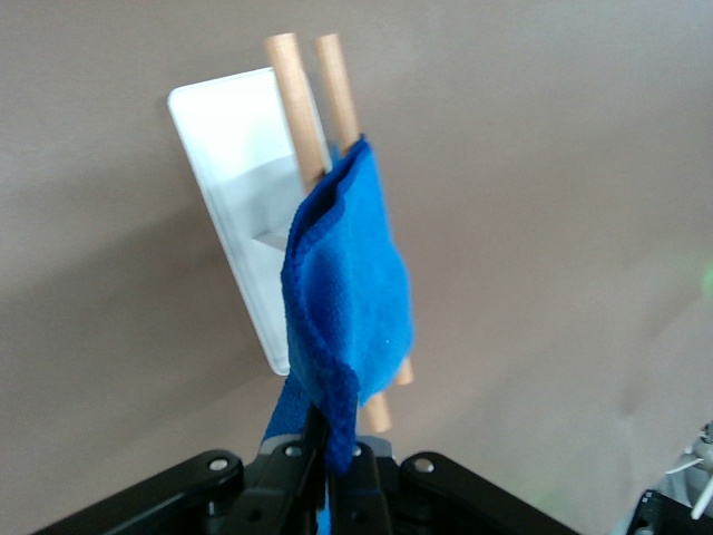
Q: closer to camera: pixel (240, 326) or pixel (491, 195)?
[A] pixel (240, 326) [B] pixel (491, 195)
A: A
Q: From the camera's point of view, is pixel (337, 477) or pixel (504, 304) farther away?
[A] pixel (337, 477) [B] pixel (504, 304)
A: B
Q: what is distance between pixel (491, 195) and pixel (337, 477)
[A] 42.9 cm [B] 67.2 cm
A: A
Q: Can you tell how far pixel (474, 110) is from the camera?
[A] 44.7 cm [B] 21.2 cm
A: A
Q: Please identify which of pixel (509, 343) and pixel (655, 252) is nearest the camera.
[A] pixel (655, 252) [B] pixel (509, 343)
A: B
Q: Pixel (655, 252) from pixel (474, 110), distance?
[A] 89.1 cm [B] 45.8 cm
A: B
